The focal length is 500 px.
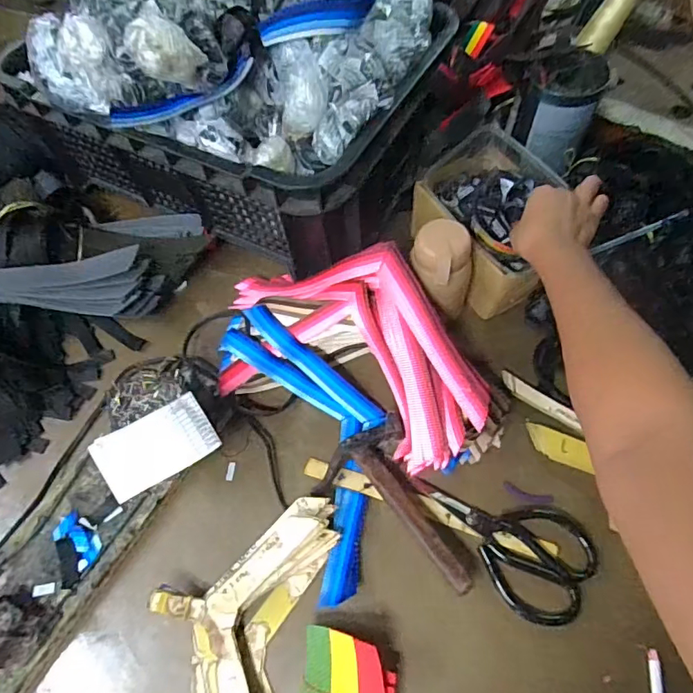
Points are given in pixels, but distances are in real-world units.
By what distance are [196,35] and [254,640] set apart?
23.12 inches

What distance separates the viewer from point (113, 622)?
19.27 inches

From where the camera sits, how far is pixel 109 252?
61.2 cm

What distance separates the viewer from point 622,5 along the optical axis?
0.663 m

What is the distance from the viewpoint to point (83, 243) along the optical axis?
0.640 metres

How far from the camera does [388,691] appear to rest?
430mm

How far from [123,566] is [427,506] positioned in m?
0.315

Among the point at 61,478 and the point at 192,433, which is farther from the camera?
the point at 61,478

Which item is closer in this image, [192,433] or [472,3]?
[192,433]

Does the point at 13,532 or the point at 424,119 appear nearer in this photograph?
the point at 13,532

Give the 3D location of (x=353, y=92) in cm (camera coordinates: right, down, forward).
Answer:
(0.7, -26.1, 51.5)

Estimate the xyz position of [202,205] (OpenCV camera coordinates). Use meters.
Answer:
(-0.189, -0.184, 0.657)

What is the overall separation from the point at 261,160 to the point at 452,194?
232 mm

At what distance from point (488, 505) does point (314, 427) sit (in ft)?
0.679

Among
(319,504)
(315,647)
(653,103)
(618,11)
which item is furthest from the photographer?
(653,103)

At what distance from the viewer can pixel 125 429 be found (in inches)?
18.02

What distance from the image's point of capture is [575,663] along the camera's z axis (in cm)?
45.7

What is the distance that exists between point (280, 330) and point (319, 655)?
326 mm

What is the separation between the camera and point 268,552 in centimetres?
48.8

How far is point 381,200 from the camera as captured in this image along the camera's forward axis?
0.696 m

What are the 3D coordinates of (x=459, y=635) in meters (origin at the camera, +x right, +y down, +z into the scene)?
(0.107, 0.274, 0.474)

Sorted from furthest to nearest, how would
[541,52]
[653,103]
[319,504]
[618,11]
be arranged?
[653,103] → [618,11] → [541,52] → [319,504]

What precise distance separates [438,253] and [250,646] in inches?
16.82
